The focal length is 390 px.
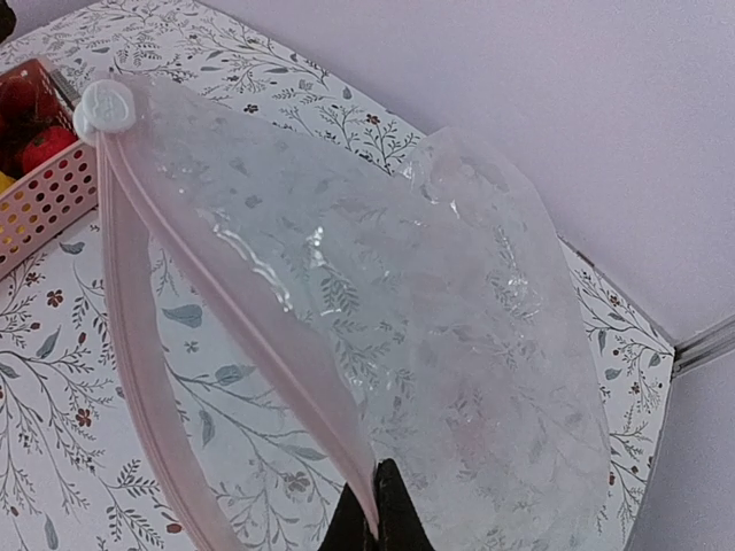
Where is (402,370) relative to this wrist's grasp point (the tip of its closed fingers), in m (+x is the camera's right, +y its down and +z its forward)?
(0.025, 0.025, 0.211)

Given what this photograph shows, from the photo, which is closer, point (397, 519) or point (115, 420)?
point (397, 519)

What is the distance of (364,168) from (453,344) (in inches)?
8.07

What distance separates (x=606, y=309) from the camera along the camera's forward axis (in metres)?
0.397

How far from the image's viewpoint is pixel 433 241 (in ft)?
1.192

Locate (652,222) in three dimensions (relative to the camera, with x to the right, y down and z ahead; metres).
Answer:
(0.326, -0.058, 0.366)

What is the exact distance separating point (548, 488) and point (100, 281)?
41.1 cm

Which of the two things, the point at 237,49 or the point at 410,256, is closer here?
the point at 410,256

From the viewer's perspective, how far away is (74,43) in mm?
416

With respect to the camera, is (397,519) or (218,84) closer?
(397,519)

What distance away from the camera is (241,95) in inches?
16.53

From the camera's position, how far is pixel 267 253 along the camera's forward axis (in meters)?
0.327

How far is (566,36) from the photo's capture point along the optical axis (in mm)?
305

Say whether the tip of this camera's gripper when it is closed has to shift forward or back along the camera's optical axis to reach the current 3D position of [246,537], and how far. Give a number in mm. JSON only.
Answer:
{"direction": "forward", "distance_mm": 118}

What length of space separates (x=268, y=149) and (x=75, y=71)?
334 mm

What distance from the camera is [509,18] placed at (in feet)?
1.074

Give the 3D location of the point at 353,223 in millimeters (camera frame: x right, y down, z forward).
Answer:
(-15, -46, 363)

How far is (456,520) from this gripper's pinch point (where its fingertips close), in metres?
0.213

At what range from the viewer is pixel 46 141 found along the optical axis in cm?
24.6

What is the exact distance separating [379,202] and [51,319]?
1.048 feet

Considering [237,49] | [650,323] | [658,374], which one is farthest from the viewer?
[237,49]

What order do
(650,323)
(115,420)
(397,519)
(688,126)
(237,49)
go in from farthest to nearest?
(237,49), (650,323), (688,126), (115,420), (397,519)

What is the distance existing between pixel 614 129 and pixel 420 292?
0.270 metres

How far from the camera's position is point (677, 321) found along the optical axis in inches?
16.23

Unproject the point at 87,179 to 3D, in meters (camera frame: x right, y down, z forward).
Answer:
(-0.241, -0.080, 0.269)

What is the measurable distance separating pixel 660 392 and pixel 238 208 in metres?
0.509

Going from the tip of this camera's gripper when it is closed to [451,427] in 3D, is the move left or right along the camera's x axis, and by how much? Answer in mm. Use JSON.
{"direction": "right", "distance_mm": 63}
